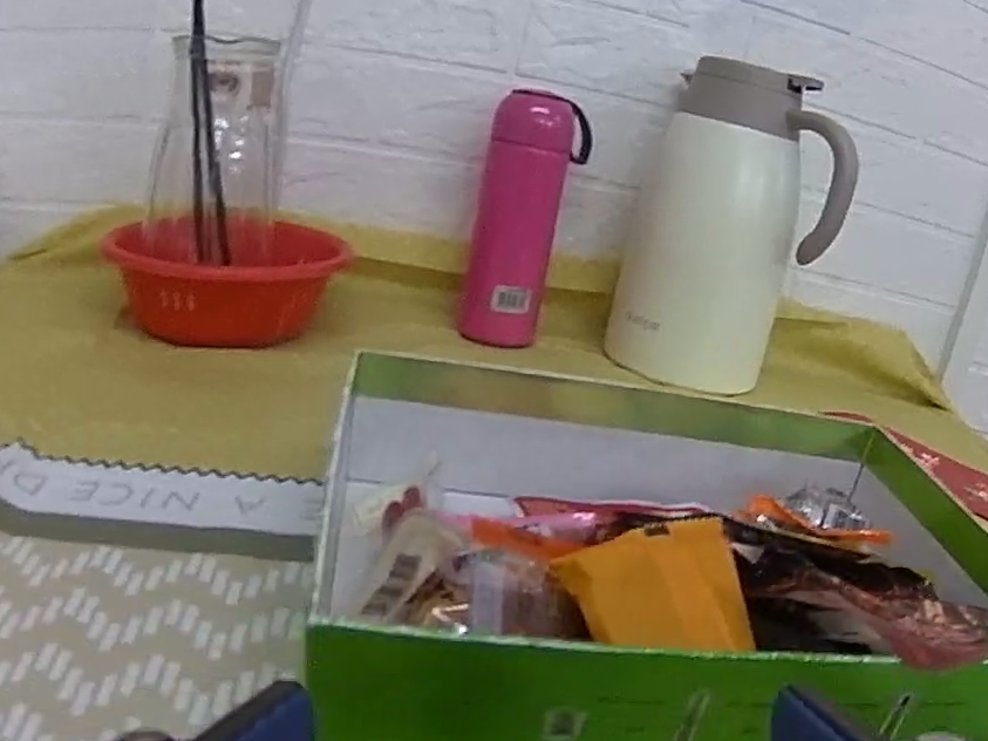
Input: How long is the pink bottle from one end to the other? A rough figure will do.
Output: 20 centimetres
Input: Determine the physical width of the pink bottle. A rough figure will do.
Output: 6 centimetres
Input: What distance is the pink bottle from the camera at? A rough figure will do.
Output: 62 centimetres
Input: Seen from the camera, which is farther off, the green box at (433, 721) or the cream thermos jug?
Output: the cream thermos jug
